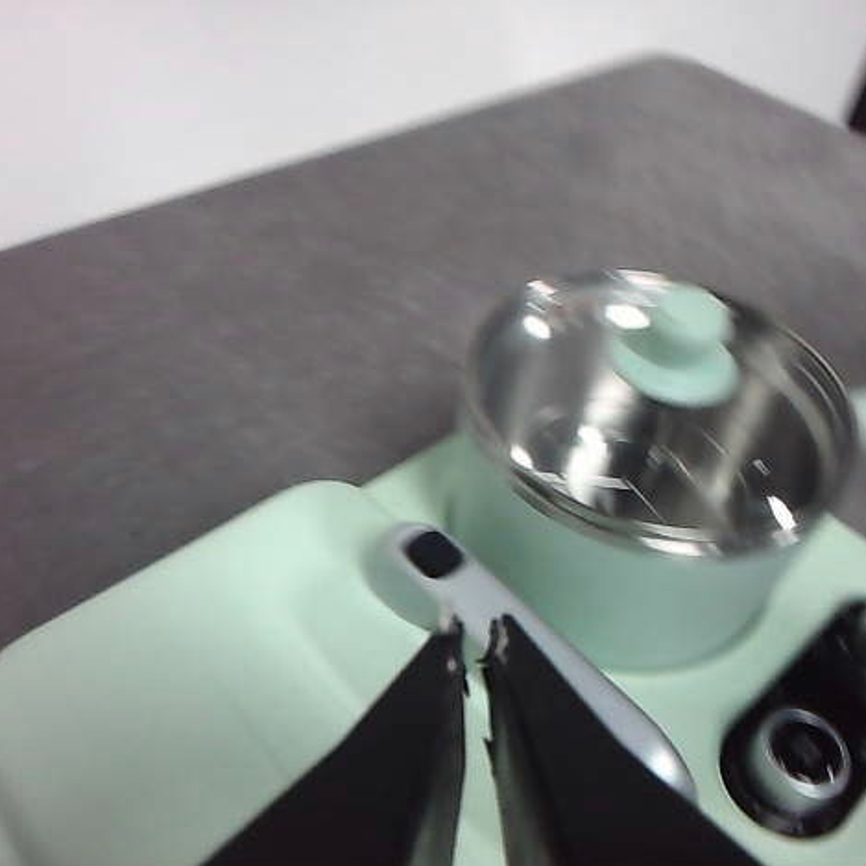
The gripper's remaining advance to be level with the lid knob is 198mm.
The lateral move that lines the hand up with the lid knob is 72mm to the right.
